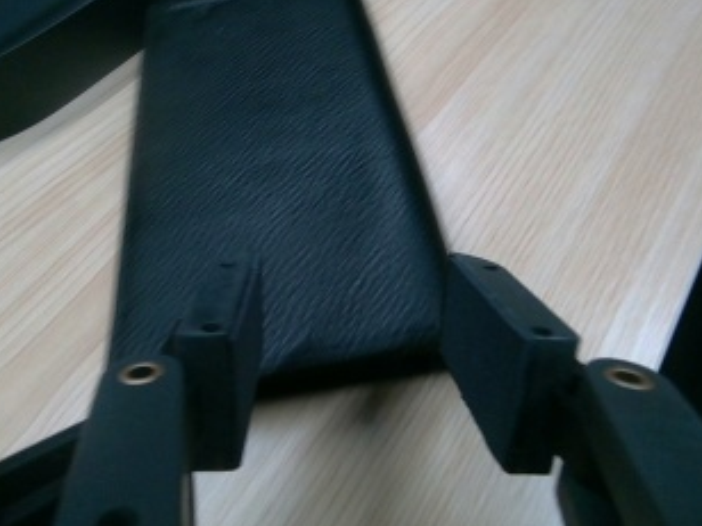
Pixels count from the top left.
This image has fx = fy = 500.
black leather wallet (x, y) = column 279, row 185
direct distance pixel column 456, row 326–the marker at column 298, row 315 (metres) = Marker not visible.
